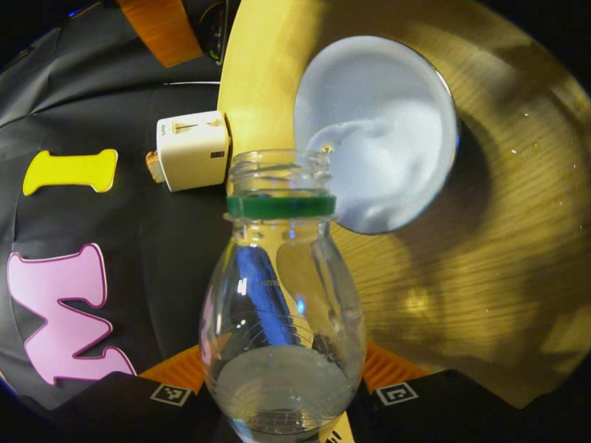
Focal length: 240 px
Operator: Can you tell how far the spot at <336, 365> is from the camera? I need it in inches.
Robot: About 2.7 in.
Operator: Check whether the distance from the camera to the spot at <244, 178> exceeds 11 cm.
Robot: No.
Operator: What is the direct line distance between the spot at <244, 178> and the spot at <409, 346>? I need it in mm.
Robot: About 181 mm.
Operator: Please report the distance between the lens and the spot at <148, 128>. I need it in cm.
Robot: About 59.0 cm.
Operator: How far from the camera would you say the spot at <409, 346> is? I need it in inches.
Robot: About 5.7 in.
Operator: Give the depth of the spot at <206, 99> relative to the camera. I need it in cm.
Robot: About 71.1 cm.
